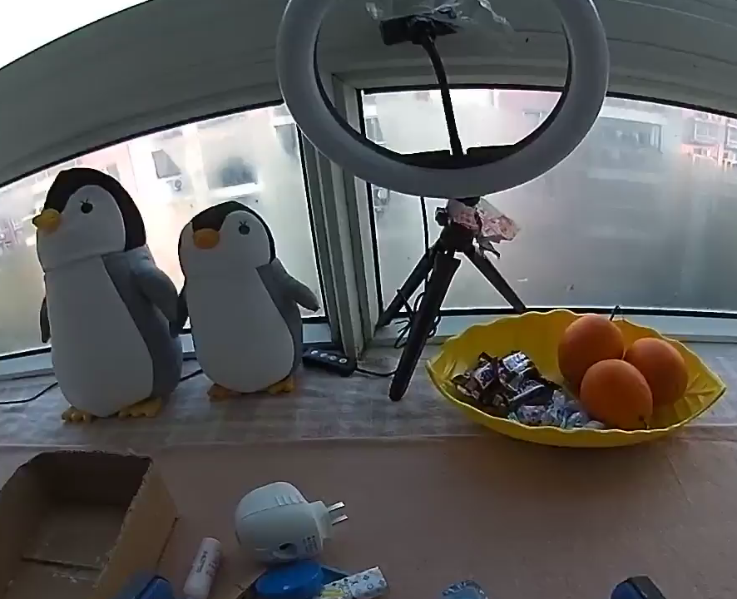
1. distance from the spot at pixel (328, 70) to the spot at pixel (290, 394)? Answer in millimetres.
My estimate is 356 millimetres.
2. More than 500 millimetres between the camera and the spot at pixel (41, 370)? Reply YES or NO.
YES.
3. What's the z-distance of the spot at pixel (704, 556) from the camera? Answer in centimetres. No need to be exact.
That's 31 centimetres.
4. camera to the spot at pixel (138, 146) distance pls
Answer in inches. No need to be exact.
It's about 23 inches away.
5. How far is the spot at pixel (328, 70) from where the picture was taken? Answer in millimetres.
Roughly 492 millimetres from the viewpoint.
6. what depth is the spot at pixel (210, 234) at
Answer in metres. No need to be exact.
It's 0.51 metres away.
